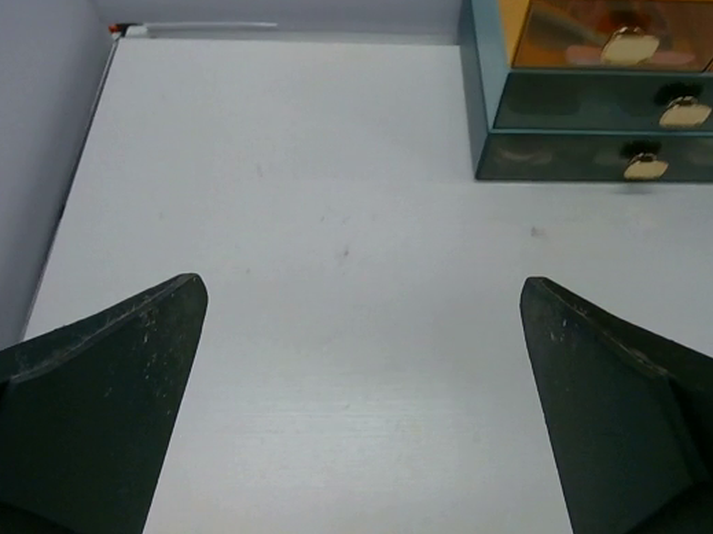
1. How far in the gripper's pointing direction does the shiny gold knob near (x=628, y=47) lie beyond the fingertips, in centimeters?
26.3 cm
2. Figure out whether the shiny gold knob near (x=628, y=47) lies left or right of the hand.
right
